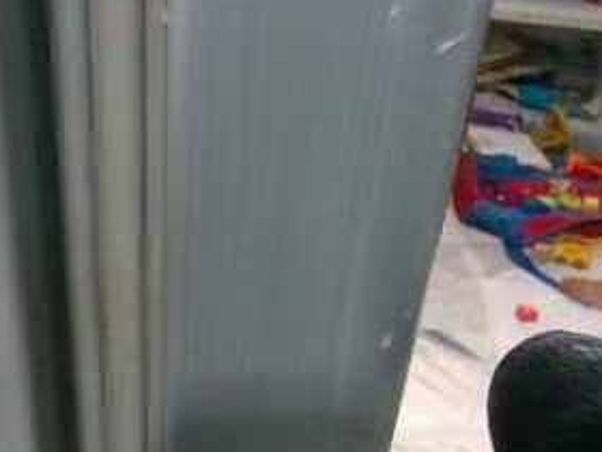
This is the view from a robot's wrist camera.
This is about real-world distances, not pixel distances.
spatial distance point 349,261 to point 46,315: 36 millimeters
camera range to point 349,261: 81 millimeters
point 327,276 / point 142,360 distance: 24 millimeters
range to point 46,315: 94 millimeters
